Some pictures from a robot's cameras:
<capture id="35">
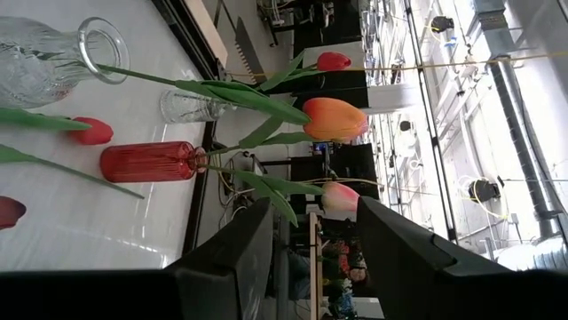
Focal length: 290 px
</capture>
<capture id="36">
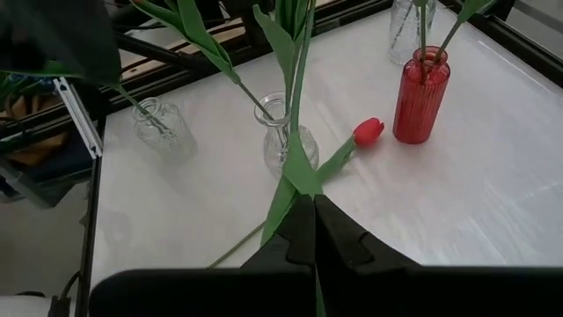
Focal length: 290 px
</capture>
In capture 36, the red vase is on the right.
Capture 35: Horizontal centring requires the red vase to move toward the right.
